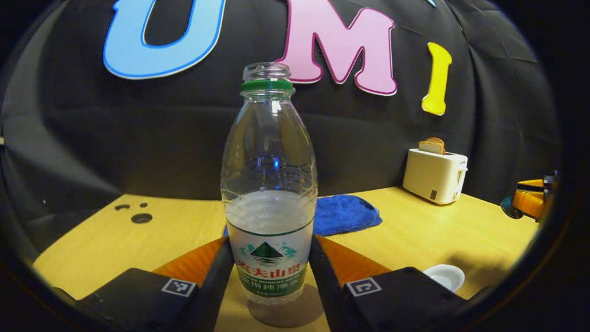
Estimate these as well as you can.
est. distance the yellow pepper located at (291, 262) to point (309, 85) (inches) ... not in view
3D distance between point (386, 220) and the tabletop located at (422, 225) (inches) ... 4.0
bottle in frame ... yes
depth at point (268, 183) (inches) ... 3.8
